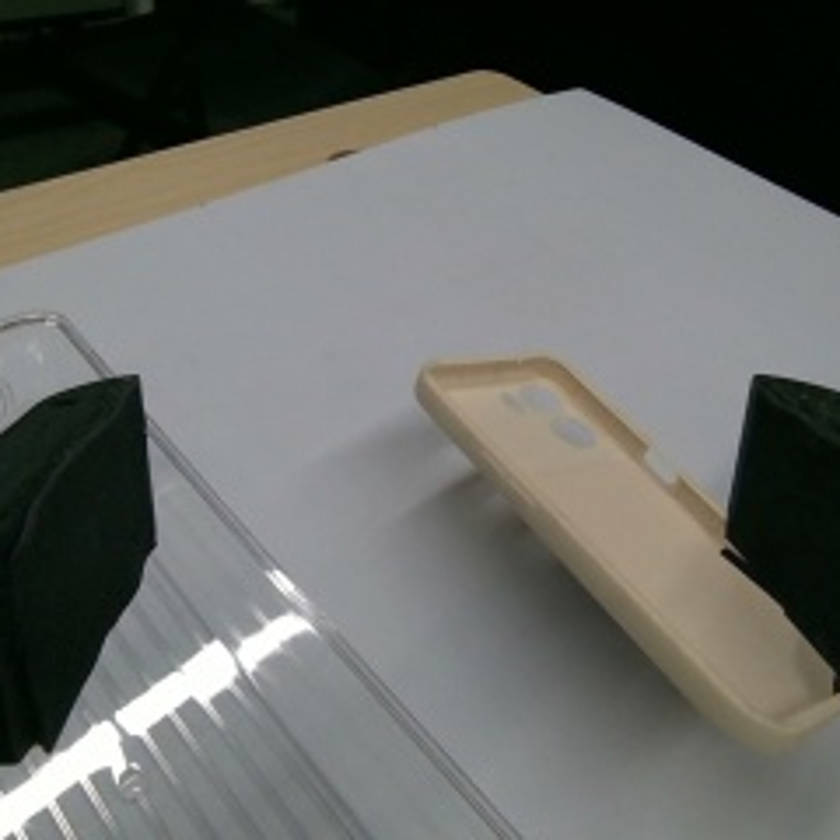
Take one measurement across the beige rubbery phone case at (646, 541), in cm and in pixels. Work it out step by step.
Real span ~ 17.2 cm
Edges: (480, 360), (816, 727)
Apparent span = sqrt((816 - 480)**2 + (727 - 360)**2) = 498 px
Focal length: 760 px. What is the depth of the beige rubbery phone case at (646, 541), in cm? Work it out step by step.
Depth = focal length * real span / apparent span = 760 * 17.2 / 498 = 26.2 cm
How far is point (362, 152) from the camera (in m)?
0.563
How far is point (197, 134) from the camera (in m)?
0.950
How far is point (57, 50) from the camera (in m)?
1.073
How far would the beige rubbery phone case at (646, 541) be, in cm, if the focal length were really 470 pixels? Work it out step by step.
Depth = focal length * real span / apparent span = 470 * 17.2 / 498 = 16.2 cm
